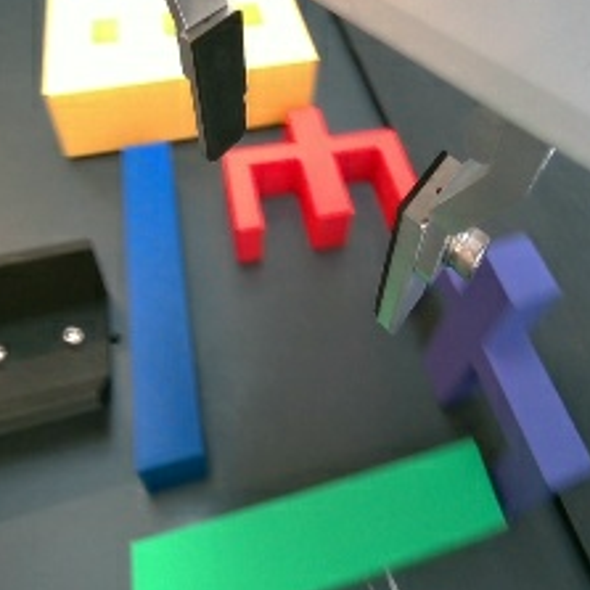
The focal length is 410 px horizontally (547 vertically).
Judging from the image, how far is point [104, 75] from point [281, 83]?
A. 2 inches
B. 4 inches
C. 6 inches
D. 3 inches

C.

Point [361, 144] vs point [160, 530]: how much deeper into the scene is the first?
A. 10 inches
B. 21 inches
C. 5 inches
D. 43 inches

C.

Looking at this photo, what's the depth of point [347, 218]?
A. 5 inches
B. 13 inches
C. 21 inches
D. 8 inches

B.

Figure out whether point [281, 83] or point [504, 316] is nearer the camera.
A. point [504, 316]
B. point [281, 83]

A.

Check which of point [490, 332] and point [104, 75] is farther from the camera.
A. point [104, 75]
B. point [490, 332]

A.

